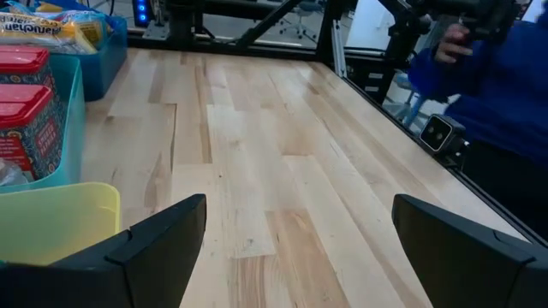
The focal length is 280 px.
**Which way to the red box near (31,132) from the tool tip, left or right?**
left

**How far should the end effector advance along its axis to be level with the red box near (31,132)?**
roughly 108mm

